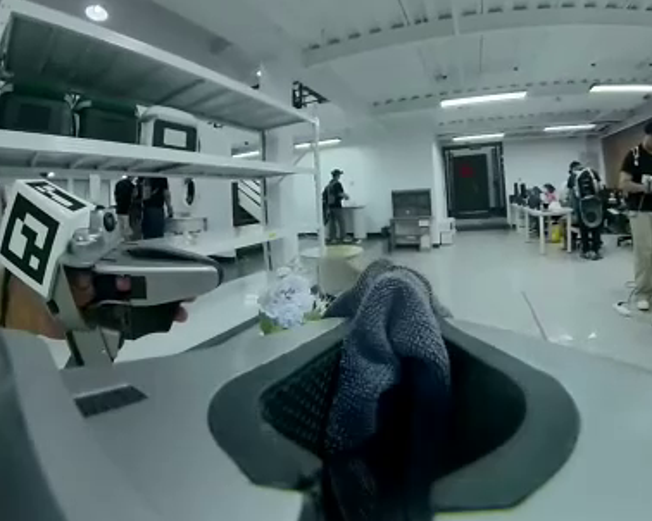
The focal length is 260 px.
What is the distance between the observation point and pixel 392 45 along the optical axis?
1897 mm

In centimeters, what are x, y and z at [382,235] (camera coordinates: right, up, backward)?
(120.5, 52.2, -559.9)

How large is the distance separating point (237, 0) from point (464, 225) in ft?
20.985

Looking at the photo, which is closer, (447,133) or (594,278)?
(594,278)

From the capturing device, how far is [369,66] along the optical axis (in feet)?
8.718

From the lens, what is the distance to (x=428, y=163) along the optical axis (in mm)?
4778

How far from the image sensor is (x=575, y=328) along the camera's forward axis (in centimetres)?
160.8

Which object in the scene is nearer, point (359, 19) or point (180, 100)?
point (180, 100)

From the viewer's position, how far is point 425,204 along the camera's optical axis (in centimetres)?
496.8

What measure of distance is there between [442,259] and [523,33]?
3704 millimetres

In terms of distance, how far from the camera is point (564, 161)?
154.13 inches

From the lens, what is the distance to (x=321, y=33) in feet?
6.649

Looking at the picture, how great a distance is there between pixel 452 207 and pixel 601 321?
477.4 cm

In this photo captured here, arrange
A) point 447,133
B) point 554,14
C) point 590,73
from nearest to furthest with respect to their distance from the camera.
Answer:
point 554,14 < point 590,73 < point 447,133

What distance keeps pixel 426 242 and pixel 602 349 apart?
3.925 m

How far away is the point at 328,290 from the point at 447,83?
11.392 feet

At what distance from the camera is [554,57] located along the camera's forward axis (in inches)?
69.12

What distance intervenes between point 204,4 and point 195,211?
3533 millimetres

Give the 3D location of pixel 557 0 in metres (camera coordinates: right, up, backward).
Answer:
(1.901, 2.163, -0.900)

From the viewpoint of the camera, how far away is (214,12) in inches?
57.86

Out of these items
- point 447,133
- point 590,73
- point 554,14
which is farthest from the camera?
point 447,133

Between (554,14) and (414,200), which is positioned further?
(414,200)

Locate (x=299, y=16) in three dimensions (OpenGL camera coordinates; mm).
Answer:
(-392, 2164, -1766)
